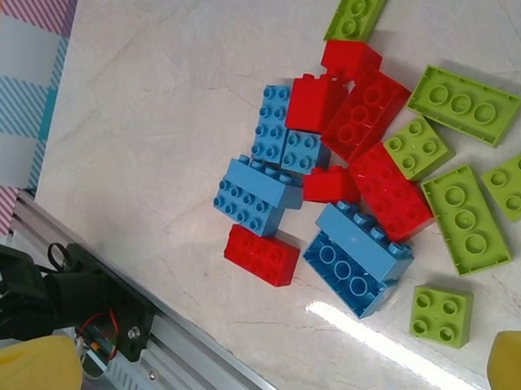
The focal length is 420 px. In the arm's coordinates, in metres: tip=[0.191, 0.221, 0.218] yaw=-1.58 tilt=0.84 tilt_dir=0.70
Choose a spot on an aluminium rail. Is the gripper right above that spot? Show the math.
Aluminium rail: at (207, 368)
Spot straight below the gripper: (480, 291)
Offset right in the picture ≈ -0.246 m
Offset up in the picture ≈ -0.081 m
Picture right, in the arm's axes = (cos(yaw), sin(yaw)) = (cos(-1.58), sin(-1.58)) = (-0.009, -1.000)
Picture up, in the arm's axes = (-sin(yaw), cos(yaw)) = (1.000, -0.009)
Move = offset right × picture right + offset up × picture up = -0.246 × (-0.009, -1.000) + (-0.081) × (1.000, -0.009) = (-0.079, 0.247) m
Target = tip + move = (0.191, 0.221) + (-0.079, 0.247) = (0.112, 0.468) m
Length of the move = √((-0.079)² + 0.247²) = 0.259 m
Lined up (within 0.02 m)? 0.259 ≥ 0.02, so no
